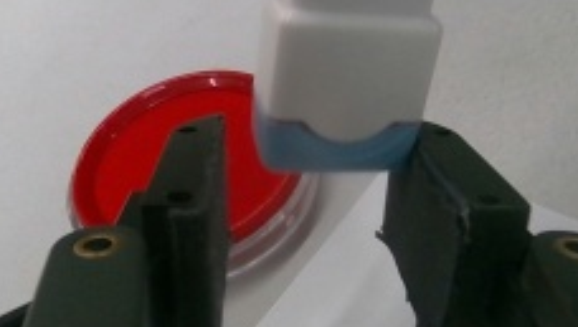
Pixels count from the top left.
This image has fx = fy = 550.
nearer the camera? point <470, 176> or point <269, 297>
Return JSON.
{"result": "point <470, 176>"}

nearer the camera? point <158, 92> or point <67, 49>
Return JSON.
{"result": "point <158, 92>"}

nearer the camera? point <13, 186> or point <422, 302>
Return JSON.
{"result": "point <422, 302>"}

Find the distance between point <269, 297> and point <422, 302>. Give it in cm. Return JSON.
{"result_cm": 6.5}

